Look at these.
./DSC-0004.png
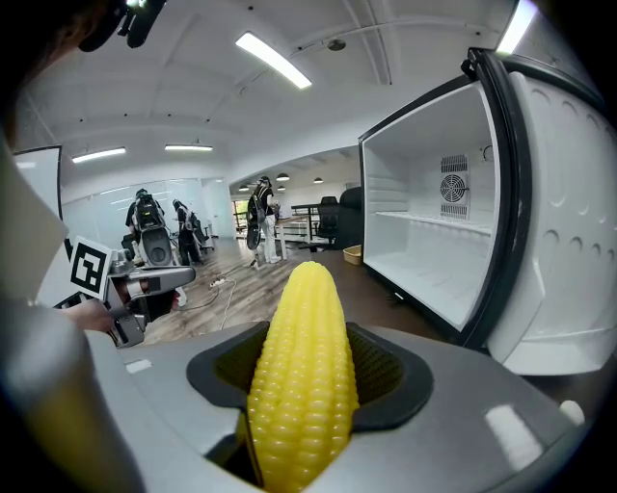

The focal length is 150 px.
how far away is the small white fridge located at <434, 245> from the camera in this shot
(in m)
0.39 metres

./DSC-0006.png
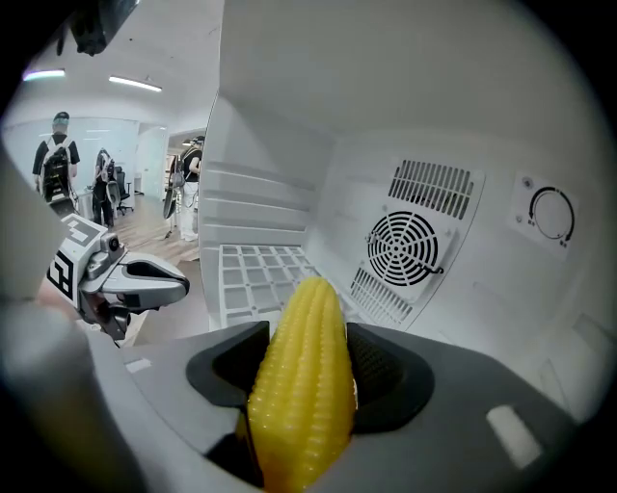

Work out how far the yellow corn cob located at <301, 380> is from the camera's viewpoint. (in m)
0.07 metres

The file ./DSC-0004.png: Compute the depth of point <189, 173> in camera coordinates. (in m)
3.43 metres

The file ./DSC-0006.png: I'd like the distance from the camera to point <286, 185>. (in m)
0.23 metres

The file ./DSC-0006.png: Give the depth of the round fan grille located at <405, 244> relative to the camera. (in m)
0.14 metres

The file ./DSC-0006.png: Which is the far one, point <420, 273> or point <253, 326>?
point <420, 273>

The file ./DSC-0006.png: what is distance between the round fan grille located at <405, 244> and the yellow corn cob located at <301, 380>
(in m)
0.15 metres

